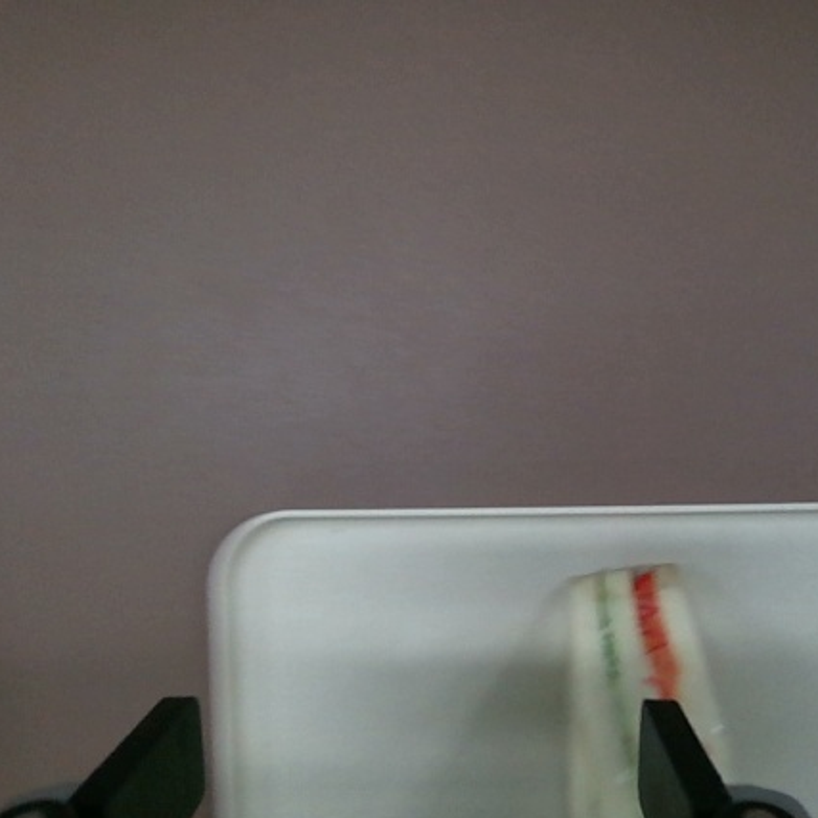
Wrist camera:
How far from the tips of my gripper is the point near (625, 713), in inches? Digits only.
7.3
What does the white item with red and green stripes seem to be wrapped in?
Clear or pale plastic
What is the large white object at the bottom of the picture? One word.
Tray
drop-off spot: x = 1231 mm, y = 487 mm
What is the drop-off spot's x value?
1231 mm
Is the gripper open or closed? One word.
Open
